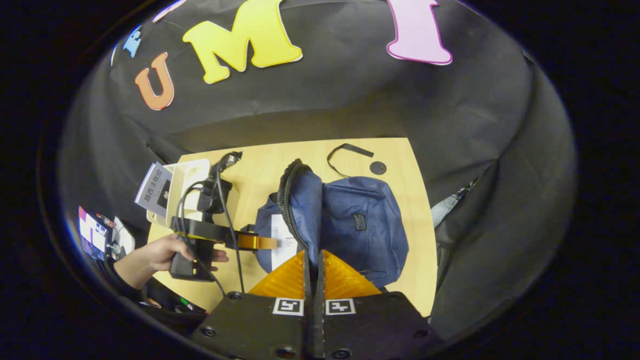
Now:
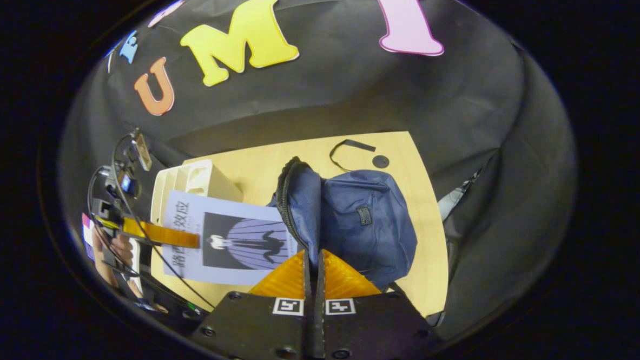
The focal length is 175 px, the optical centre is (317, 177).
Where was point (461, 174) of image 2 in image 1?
[457, 182]
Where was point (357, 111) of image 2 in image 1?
[358, 116]
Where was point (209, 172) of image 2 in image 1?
[206, 172]
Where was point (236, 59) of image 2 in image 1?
[238, 57]
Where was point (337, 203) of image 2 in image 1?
[335, 207]
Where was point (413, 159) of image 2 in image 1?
[409, 167]
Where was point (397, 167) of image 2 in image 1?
[394, 173]
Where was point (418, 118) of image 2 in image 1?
[418, 126]
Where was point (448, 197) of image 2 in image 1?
[442, 203]
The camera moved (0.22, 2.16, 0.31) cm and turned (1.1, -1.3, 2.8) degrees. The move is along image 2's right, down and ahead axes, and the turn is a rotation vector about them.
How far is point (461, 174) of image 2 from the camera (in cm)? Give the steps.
Same point in image 1: (457, 182)
Lens distortion: too large to triangulate
Depth: about 67.4 cm
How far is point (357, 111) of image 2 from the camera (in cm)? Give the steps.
Same point in image 1: (358, 116)
Lens distortion: too large to triangulate
Depth: about 50.6 cm
